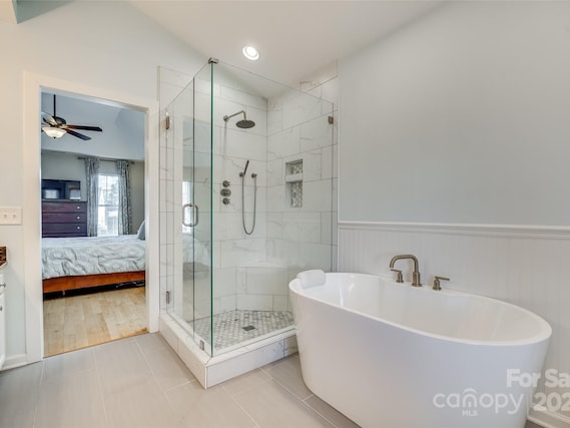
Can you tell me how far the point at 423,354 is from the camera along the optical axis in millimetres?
1093

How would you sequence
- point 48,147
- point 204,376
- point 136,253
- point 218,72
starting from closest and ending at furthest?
point 204,376 → point 218,72 → point 136,253 → point 48,147

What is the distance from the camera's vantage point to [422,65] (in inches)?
76.3

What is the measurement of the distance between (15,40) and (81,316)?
8.52 ft

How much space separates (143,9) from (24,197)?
1951 millimetres

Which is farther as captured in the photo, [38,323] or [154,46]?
[154,46]

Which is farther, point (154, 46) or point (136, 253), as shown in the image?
point (136, 253)

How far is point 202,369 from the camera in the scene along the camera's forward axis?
69.5 inches

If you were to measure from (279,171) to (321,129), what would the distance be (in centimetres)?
70

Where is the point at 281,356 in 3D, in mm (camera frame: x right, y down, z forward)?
(-22, 1107, 2106)

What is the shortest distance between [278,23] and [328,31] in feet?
1.41

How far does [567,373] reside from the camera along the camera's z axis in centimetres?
134

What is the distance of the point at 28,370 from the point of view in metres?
1.98

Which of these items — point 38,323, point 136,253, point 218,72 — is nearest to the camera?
point 38,323

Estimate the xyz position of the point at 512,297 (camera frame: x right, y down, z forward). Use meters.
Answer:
(1.29, 0.47, 1.51)

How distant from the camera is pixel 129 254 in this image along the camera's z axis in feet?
13.3

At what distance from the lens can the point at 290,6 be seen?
2.15 metres

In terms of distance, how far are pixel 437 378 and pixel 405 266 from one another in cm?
104

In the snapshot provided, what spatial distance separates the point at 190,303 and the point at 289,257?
1.08 metres

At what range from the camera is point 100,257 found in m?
3.82

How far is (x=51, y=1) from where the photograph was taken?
2149 mm

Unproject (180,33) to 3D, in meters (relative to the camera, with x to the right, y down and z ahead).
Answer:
(-1.04, -1.80, 2.72)

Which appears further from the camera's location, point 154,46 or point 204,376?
point 154,46
